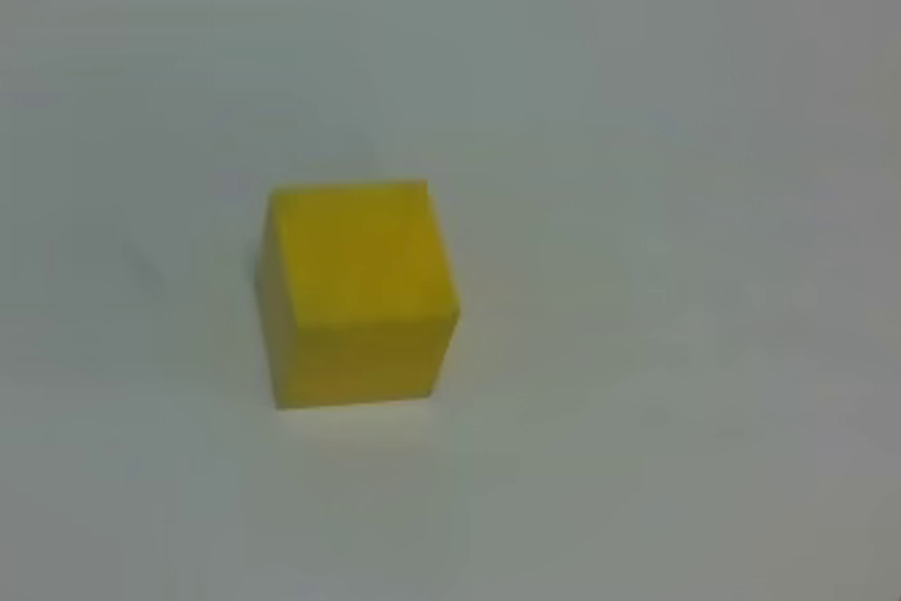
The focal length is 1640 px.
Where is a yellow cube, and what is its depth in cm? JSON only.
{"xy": [355, 285], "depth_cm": 37.5}
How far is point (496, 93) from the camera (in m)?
0.471
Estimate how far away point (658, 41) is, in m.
0.492
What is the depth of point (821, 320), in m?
0.434
